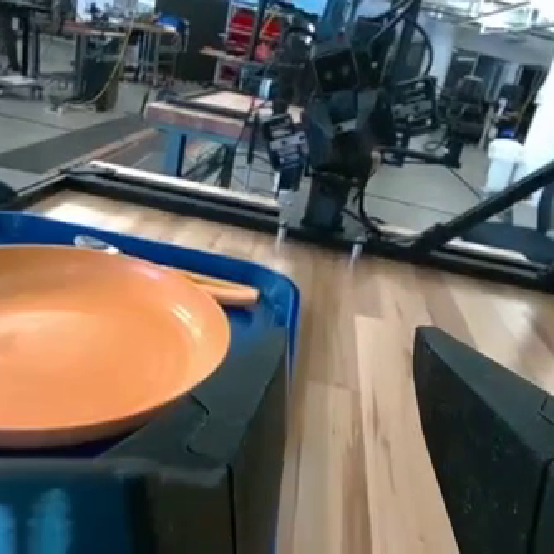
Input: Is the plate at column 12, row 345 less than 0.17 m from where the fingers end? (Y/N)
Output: N
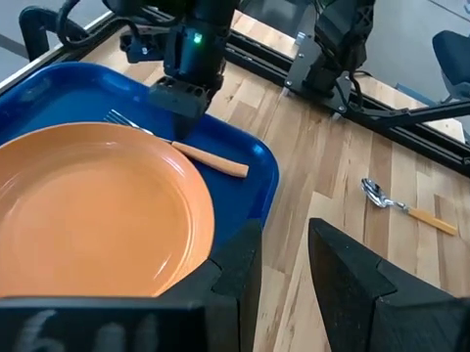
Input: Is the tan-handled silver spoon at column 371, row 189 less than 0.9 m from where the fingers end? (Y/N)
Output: Y
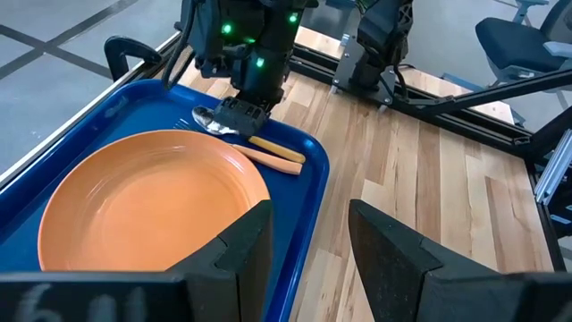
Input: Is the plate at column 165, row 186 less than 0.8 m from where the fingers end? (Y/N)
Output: Y
